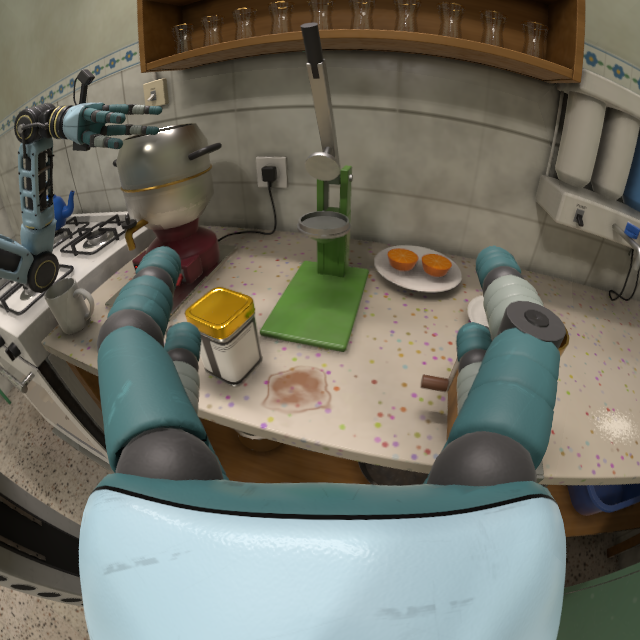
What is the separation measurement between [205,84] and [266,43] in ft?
0.979

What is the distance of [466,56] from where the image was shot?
0.428 metres

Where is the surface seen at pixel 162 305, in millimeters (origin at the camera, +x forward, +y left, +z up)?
(87, 47, 4)

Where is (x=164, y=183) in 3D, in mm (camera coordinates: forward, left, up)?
(514, 289, 254)

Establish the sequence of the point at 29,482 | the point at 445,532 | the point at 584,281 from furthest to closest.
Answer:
the point at 29,482 > the point at 584,281 > the point at 445,532

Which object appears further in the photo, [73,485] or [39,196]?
[73,485]

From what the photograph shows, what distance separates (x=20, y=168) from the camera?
35.1 cm

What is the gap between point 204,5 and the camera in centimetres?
48.6

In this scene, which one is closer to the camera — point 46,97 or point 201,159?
point 201,159

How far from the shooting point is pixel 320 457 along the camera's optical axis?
3.073 feet

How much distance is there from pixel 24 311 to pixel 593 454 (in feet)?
3.798

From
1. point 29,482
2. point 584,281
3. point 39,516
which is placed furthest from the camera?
point 29,482

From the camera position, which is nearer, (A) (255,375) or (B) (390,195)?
(A) (255,375)

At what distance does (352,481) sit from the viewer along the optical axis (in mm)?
872

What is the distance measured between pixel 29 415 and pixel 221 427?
138.0cm

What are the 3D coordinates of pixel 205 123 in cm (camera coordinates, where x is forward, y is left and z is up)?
(71.6, 30.8, 52.8)

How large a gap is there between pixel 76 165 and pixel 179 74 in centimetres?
61.9

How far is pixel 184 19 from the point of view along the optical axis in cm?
51.4

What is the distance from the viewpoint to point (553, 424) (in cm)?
38.2

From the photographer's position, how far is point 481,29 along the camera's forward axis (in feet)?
1.345

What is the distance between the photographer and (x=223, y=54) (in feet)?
1.653

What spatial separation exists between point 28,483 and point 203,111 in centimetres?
177.8

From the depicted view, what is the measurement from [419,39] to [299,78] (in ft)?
1.046
